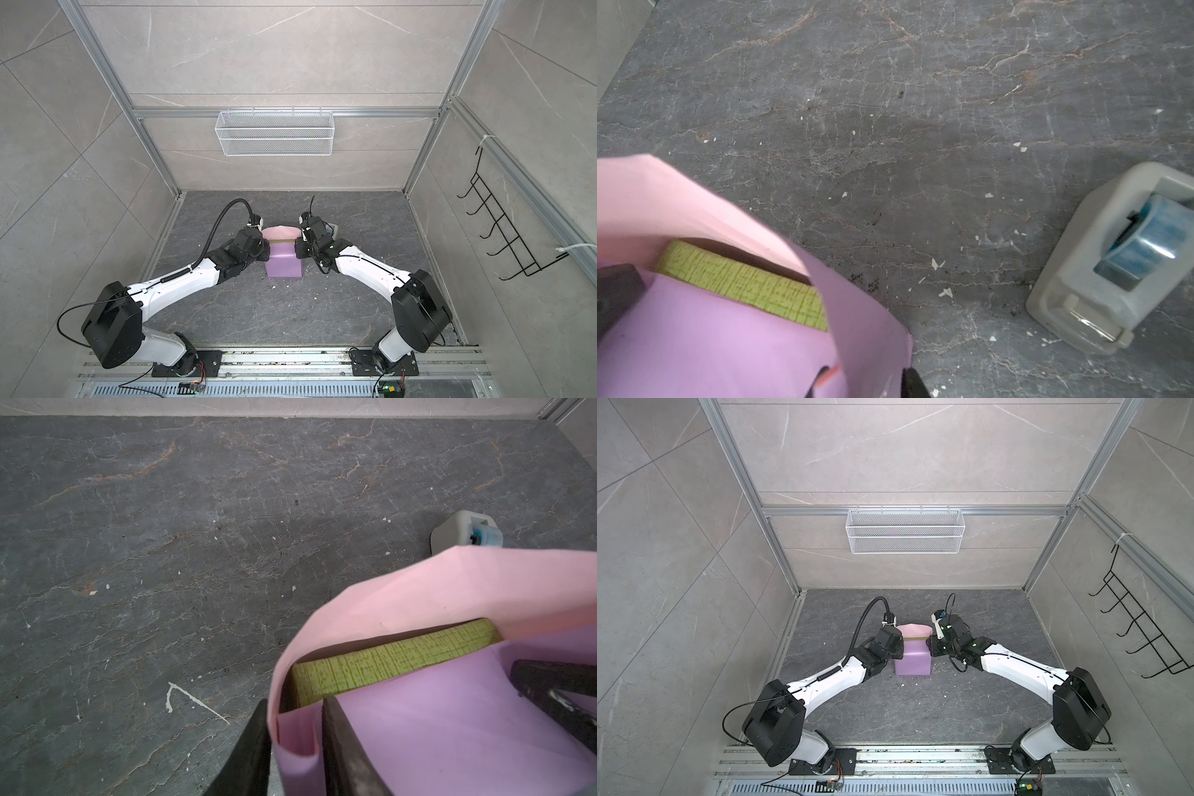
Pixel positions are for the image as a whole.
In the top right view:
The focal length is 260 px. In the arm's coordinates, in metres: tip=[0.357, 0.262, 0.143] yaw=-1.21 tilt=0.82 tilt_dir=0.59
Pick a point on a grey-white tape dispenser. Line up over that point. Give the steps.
Grey-white tape dispenser: pixel (1128, 260)
Going straight down, the gripper lands at: (904, 349)
Offset right in the image ≈ 0.141 m
Offset up in the image ≈ 0.051 m
Image right, in the arm's axes = (cos(yaw), sin(yaw)) = (cos(-1.21), sin(-1.21)) = (0.353, -0.936)
Image up, in the arm's axes = (-sin(yaw), cos(yaw)) = (0.936, 0.353)
Move = offset right × image right + offset up × image up = 0.141 × (0.353, -0.936) + 0.051 × (0.936, 0.353) = (0.098, -0.114) m
New position = tip + move = (0.357, 0.262) + (0.098, -0.114) = (0.455, 0.148) m
Length of the move = √(0.098² + (-0.114)²) = 0.150 m
Already lined up (within 0.02 m)? 0.150 ≥ 0.02, so no
